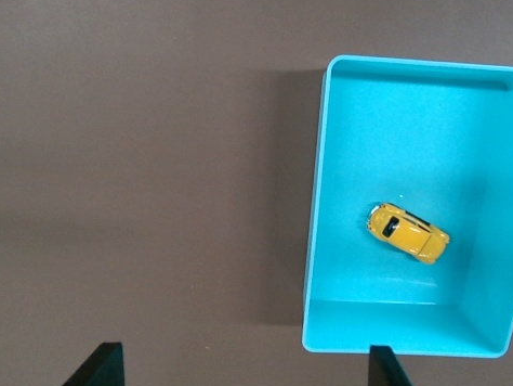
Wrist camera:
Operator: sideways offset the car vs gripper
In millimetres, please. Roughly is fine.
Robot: 171 mm to the right.
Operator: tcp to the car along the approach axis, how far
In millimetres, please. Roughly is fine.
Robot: Approx. 339 mm.
